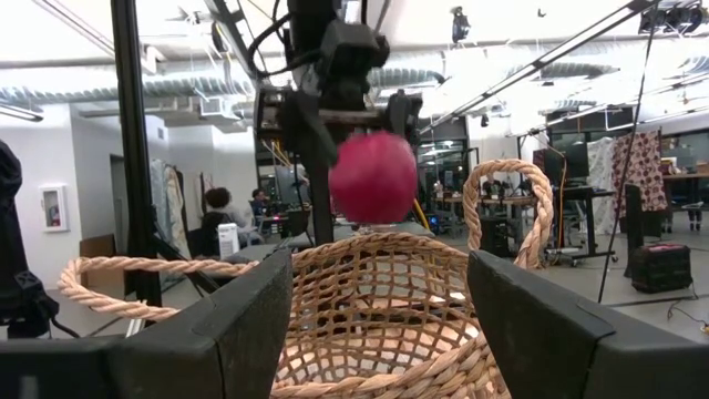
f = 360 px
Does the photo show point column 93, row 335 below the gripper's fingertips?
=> yes
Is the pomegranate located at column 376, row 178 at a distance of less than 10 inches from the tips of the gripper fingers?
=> yes
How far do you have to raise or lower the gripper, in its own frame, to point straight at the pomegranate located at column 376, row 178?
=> 1.3 inches down
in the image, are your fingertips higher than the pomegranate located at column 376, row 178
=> no
